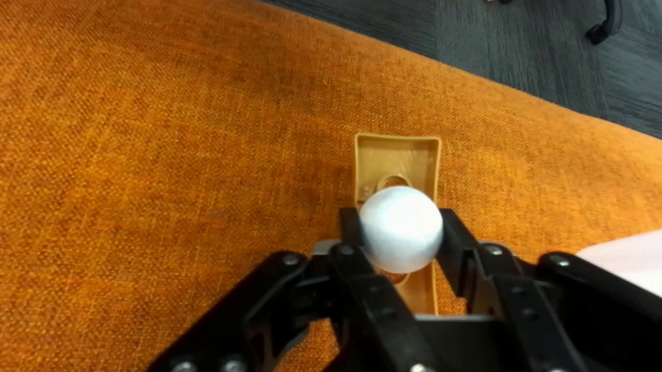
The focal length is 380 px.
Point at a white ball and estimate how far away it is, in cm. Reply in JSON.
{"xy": [399, 213], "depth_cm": 14.7}
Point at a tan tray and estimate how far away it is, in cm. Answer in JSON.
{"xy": [396, 160], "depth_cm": 18.9}
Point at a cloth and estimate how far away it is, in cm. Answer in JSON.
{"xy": [187, 105], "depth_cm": 19.3}
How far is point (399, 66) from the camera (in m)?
0.253
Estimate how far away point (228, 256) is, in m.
0.177
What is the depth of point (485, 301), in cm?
11.2
